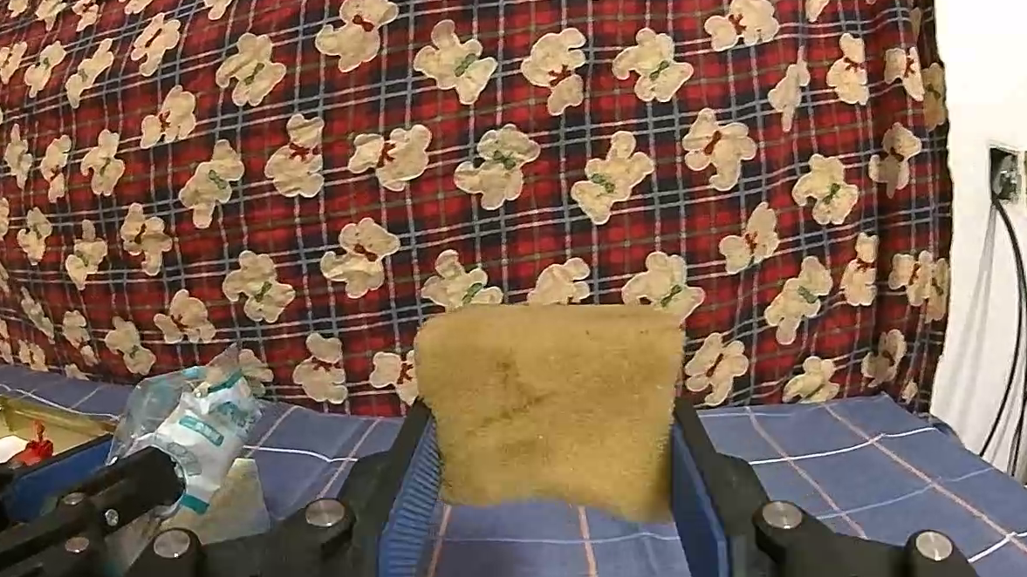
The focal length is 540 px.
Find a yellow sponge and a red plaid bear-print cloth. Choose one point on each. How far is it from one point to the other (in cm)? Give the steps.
Yellow sponge: pixel (550, 401), depth ~ 10.5 cm
Red plaid bear-print cloth: pixel (574, 11), depth ~ 45.1 cm
Gap across the image ~ 26.5 cm
Depth gap = 45.1 - 10.5 = 34.6 cm
Straight-line distance = sqrt(gap across the image**2 + depth gap**2) = sqrt(26.5**2 + 34.6**2) = 43.6 cm
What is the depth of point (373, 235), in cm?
46.3
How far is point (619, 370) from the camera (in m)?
0.104
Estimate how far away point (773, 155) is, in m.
0.467
